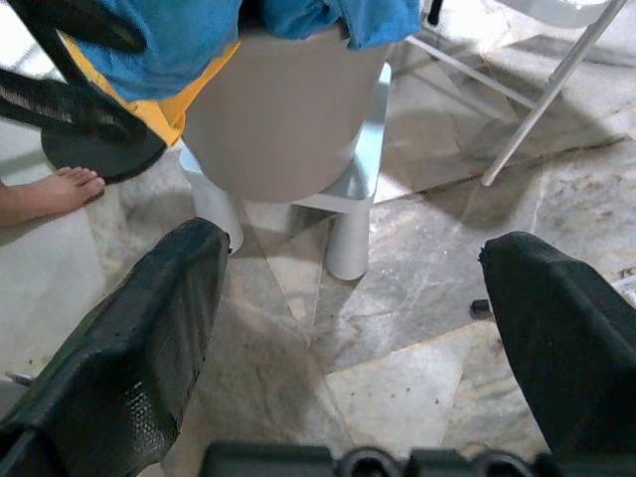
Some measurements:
Measure how far the spot at pixel <443, 219> and the grey basket located at <278, 109> are from each other.
A: 62.1 cm B: 106.0 cm C: 21.3 cm D: 36.3 cm
-> A: 62.1 cm
Between the spot at pixel <321, 99> and the spot at pixel <378, 417>, what's the distance?
A: 207.8 cm B: 58.9 cm C: 390.2 cm D: 110.6 cm
-> B: 58.9 cm
the depth at the spot at pixel <378, 417>?
A: 46.1 cm B: 72.4 cm
-> B: 72.4 cm
